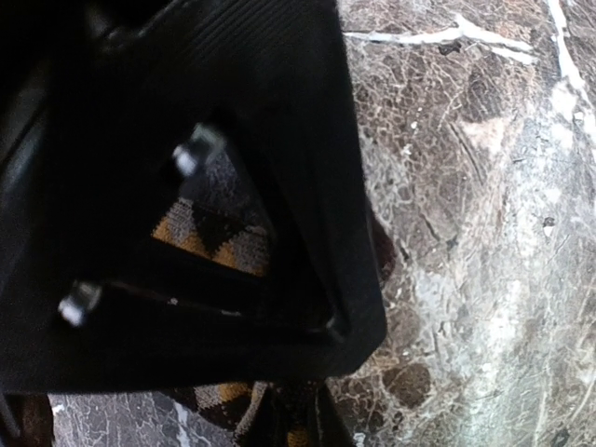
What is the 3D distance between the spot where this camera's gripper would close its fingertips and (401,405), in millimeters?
36

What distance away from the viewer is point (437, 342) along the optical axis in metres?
0.089

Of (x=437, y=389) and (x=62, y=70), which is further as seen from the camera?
(x=437, y=389)

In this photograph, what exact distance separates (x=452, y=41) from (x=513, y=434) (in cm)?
13.9

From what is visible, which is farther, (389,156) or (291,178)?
(389,156)

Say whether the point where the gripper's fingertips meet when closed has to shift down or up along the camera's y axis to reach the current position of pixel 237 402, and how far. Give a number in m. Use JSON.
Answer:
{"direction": "down", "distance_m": 0.019}

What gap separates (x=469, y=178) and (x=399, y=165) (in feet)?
0.076

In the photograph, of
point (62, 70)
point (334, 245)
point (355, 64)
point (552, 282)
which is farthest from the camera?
point (355, 64)

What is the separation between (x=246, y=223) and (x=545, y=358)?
11.2 centimetres

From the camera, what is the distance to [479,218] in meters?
0.086

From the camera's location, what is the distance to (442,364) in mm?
88

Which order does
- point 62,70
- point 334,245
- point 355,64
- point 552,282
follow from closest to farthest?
point 62,70 < point 334,245 < point 552,282 < point 355,64

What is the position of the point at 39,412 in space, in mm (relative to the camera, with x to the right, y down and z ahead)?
(-76, 57, 65)

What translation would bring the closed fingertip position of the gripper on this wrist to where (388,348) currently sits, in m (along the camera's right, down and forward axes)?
(0.030, -0.012, 0.004)

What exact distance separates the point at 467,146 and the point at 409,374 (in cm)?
7.5

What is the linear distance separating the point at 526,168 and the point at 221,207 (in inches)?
4.23

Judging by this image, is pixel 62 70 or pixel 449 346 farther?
pixel 449 346

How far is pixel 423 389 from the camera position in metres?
0.090

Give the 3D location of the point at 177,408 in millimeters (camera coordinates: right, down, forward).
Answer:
(-52, 85, 125)

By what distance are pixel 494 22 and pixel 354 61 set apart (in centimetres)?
5.7

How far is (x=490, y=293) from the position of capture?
8.4cm

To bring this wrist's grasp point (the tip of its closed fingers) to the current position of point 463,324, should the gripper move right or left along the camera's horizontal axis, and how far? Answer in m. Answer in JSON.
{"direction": "right", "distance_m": 0.052}

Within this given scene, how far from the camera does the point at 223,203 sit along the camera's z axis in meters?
0.118

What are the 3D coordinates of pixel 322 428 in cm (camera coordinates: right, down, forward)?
(0.7, 4.6, 6.1)

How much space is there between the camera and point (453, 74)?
0.089 m

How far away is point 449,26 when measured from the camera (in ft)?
0.294

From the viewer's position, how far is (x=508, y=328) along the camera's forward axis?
8.1 cm
